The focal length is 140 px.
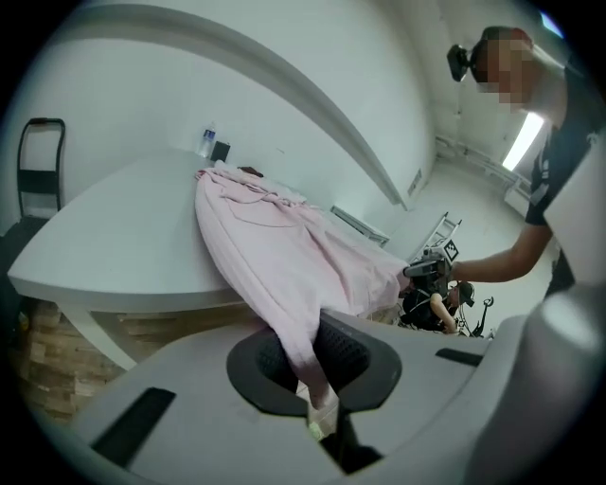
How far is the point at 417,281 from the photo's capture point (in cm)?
36.4

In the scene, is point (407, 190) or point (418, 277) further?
point (407, 190)

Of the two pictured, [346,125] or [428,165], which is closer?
[346,125]

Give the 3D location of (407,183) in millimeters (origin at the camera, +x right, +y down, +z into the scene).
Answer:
(1854, -1052, 2174)

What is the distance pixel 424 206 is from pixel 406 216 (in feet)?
1.669

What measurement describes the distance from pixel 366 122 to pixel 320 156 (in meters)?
0.537

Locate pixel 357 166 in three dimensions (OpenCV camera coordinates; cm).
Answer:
(59.2, -85.6, 147.3)

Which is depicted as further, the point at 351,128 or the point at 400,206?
the point at 400,206

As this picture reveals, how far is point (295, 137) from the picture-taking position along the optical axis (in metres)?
0.953

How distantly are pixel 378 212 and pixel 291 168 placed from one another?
197.0 centimetres

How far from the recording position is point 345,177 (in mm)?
1483

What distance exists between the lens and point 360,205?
77.15 inches

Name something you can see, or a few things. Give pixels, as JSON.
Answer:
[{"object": "pink cloth", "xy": [283, 285]}]

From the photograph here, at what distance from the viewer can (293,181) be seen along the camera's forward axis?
3.873 ft

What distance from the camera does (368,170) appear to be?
1.627 m

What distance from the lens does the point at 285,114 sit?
802 millimetres

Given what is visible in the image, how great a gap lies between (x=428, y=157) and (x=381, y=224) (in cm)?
178.8

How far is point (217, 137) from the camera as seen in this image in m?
0.686
